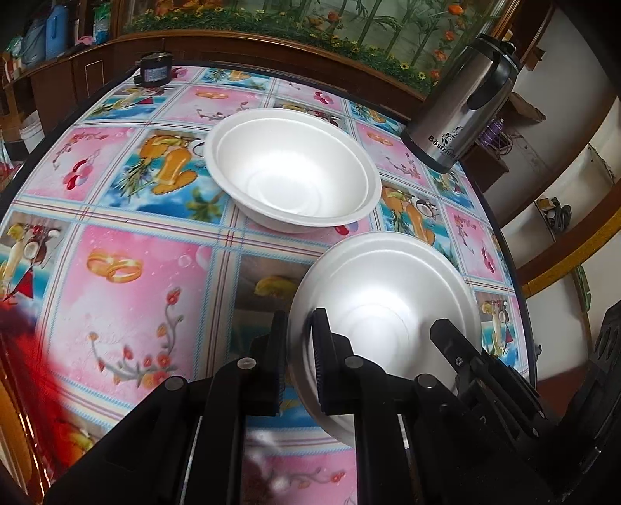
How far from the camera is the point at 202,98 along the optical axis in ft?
0.92

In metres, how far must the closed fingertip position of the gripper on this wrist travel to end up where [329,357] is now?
0.05

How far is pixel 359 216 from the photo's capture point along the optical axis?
0.535ft

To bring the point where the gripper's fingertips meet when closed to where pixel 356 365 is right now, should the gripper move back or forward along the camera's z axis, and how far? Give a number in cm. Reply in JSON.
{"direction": "back", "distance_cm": 5.4}

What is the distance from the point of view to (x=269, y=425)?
0.413 ft

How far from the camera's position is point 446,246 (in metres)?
0.28

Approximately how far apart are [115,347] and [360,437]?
6.15 inches

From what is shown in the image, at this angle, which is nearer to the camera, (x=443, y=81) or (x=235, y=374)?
(x=235, y=374)

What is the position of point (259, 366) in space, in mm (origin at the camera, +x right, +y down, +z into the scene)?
(-14, 41, 80)

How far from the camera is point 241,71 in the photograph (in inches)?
14.12

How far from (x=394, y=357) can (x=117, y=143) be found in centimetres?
35.4

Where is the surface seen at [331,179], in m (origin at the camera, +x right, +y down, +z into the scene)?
(0.034, -0.076, 0.235)

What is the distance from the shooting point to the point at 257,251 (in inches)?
7.37

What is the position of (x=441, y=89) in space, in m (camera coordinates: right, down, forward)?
(0.253, -0.291, 0.291)

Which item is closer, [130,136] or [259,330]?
[259,330]

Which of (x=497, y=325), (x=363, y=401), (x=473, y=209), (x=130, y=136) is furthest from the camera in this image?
(x=473, y=209)

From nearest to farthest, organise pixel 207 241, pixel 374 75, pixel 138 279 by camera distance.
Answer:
pixel 138 279 → pixel 207 241 → pixel 374 75

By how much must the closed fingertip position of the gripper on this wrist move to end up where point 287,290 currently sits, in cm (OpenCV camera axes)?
(-0.8, -0.8, 4.8)

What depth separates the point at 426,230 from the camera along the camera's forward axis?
0.903ft

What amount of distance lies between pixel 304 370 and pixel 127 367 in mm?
116

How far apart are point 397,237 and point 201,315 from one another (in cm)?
14.5

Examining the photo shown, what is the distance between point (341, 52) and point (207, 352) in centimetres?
122.0

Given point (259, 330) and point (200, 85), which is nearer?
point (259, 330)

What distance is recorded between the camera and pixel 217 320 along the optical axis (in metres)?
0.15

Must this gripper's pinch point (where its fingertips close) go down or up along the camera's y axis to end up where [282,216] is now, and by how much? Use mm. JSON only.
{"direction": "up", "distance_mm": 57}

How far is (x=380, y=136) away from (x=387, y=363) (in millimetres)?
376

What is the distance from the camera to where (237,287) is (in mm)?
168
